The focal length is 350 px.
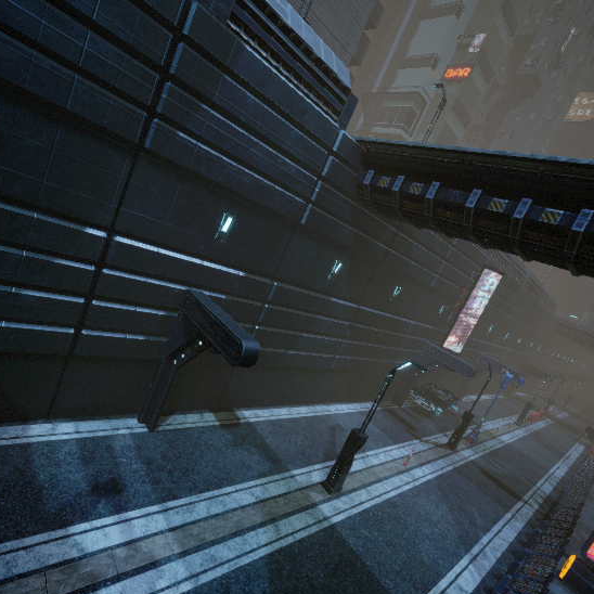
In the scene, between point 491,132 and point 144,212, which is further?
point 491,132

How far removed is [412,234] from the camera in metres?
17.9

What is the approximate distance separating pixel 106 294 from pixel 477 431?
947 inches

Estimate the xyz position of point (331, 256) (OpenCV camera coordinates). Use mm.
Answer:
(1444, -1752, 14968)

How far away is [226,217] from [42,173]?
483 cm

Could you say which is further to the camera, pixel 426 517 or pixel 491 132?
pixel 491 132

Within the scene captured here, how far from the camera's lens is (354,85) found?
49658 millimetres

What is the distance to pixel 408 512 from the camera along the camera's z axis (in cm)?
1359

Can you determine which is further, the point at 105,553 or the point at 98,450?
the point at 98,450

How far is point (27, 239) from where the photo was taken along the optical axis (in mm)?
7764

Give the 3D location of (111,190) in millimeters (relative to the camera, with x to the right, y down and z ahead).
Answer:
(-4764, -2735, 8651)

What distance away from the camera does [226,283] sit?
11.8 m

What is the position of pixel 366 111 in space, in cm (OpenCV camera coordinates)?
(954, -2558, 4800)

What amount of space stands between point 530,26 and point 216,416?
69.5m

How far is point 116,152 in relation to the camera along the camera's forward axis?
8392 millimetres

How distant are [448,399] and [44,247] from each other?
1052 inches

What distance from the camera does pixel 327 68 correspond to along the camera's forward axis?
37.8ft

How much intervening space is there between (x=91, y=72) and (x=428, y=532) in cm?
1733

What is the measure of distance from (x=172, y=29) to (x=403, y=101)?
144 ft

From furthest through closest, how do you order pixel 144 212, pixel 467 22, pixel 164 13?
pixel 467 22
pixel 144 212
pixel 164 13

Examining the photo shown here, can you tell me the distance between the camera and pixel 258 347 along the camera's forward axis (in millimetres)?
8918

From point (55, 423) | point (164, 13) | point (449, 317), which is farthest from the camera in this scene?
point (449, 317)

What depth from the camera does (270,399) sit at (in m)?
16.3
